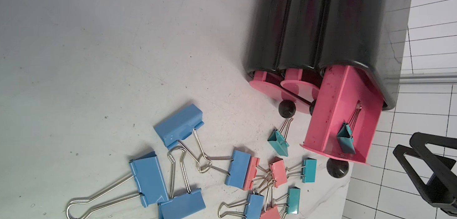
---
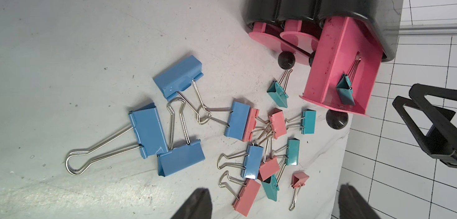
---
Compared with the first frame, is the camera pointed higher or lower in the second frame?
lower
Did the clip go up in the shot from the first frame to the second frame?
yes
